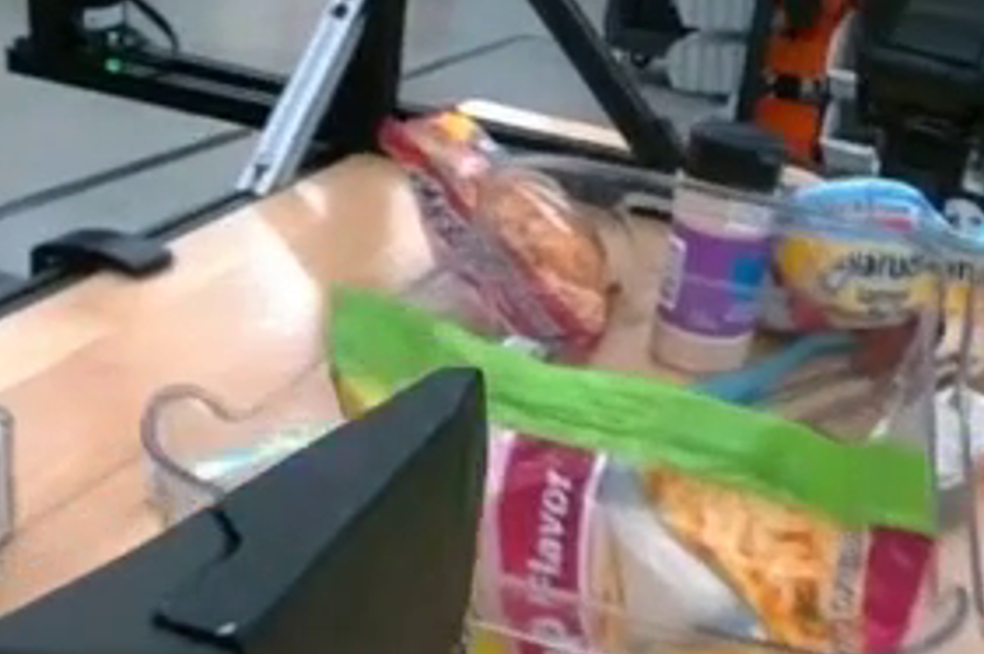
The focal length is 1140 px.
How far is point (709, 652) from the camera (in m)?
0.194
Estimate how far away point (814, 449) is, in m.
0.201
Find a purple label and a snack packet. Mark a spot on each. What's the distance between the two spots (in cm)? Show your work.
Purple label: at (719, 264), depth ≈ 49.2 cm
Snack packet: at (516, 232), depth ≈ 48.3 cm
Offset in the image plane ≈ 8.8 cm
Depth offset = 49.2 - 48.3 = 0.9 cm
Distance = √(offset in the image plane² + depth offset²) = √(8.8² + 0.9²) = 8.8 cm
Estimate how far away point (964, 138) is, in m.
0.643
